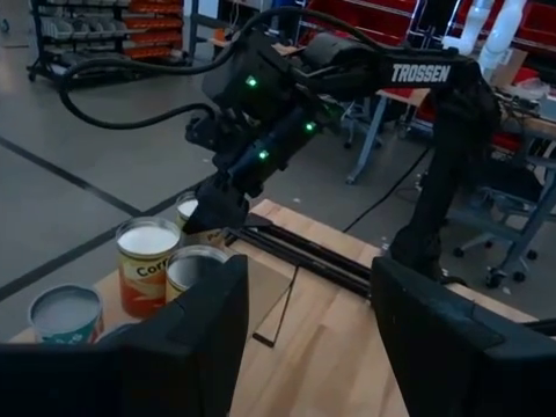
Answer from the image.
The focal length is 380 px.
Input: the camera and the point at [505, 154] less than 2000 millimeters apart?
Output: no
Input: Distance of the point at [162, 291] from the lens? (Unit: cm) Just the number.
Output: 41.9
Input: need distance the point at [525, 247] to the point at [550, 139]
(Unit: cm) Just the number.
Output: 60.6
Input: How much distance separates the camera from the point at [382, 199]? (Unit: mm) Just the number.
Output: 2928
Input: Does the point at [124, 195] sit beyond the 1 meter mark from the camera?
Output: yes
